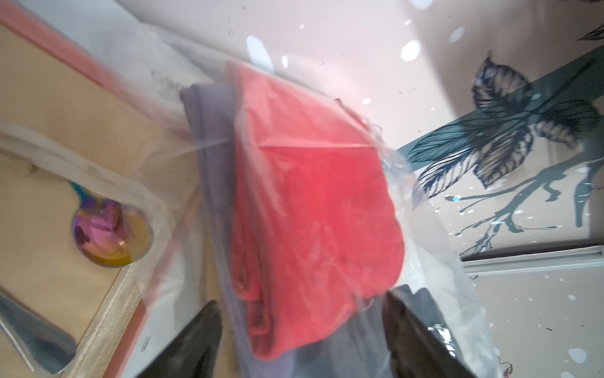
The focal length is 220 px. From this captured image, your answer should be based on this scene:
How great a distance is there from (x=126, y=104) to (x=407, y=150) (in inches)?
16.70

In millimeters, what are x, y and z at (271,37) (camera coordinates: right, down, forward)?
(-39, -180, 271)

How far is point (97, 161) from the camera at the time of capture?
0.546 feet

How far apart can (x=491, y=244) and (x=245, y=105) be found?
3.010 feet

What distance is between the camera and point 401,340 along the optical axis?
3.20 inches

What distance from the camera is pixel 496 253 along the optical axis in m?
0.757

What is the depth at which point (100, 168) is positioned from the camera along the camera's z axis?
16.6 centimetres

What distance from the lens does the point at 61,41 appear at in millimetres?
170

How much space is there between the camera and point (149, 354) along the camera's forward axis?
16.3cm

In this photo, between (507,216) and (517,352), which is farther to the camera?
(517,352)

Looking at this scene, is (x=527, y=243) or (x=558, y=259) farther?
(x=527, y=243)

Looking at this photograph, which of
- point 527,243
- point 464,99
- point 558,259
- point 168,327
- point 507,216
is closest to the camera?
point 168,327

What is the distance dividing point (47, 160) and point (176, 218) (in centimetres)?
8.8

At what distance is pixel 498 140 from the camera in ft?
1.267

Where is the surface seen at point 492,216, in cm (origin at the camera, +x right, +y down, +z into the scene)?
(52.1, 6.9, 59.1)

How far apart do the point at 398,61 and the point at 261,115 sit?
0.221 metres

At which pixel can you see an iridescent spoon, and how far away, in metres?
[108,236], 0.152 metres

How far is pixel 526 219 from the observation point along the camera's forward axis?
0.591 meters
